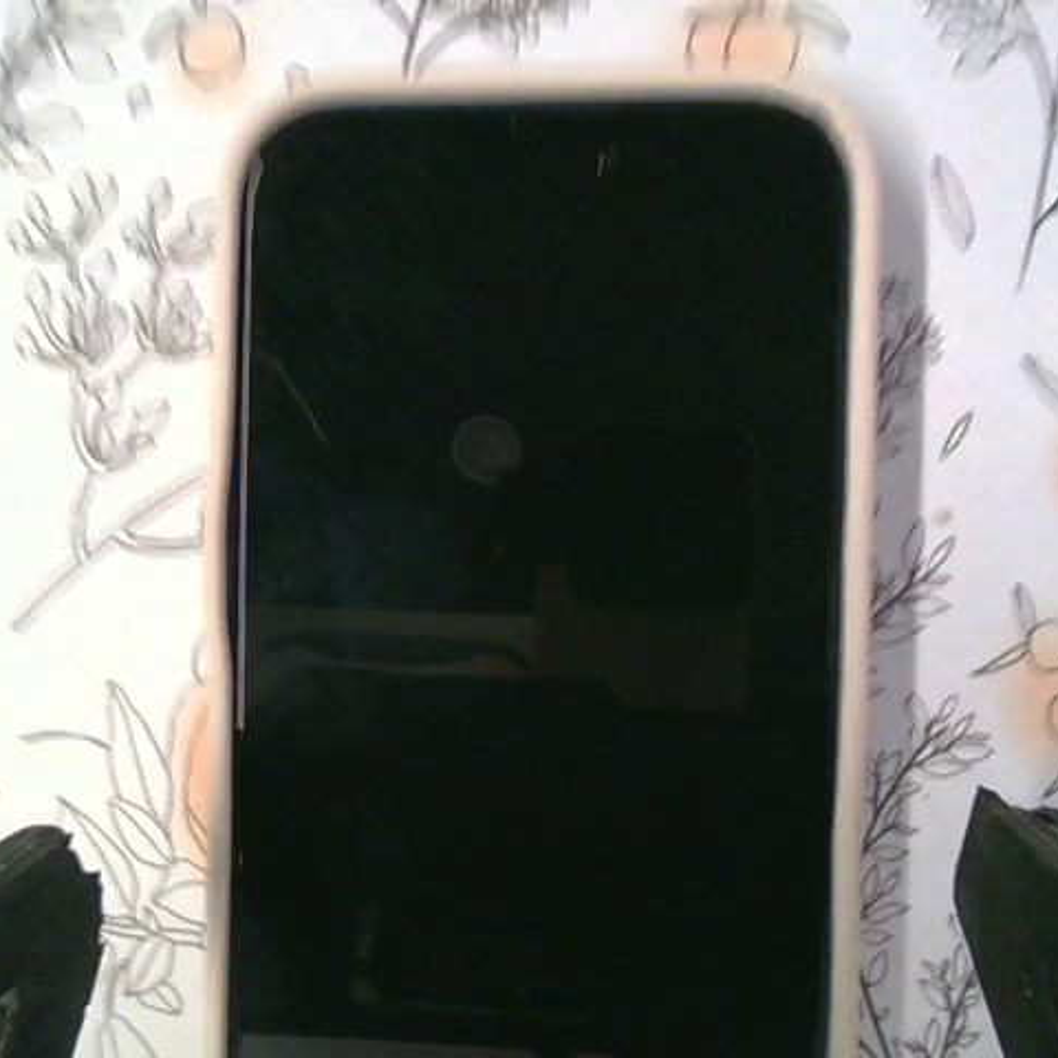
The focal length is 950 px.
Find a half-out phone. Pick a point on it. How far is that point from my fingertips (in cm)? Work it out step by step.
Where the fingertips would meet: at (547, 874), depth ~ 9.5 cm
Half-out phone: at (554, 274), depth ~ 11.4 cm
Forward = object depth - fingertip depth = 11.4 - 9.5 = 1.9 cm
Right of the fingertips ~ 0.1 cm
Down from the fingertips ~ -6.6 cm
Distance = sqrt(forward**2 + right**2 + down**2) = sqrt(1.9**2 + 0.1**2 + (-6.6)**2) = 6.9 cm
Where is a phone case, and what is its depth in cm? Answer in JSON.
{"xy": [494, 87], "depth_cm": 11.8}
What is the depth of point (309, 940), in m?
0.120
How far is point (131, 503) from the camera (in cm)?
12.4
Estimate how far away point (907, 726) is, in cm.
11.6
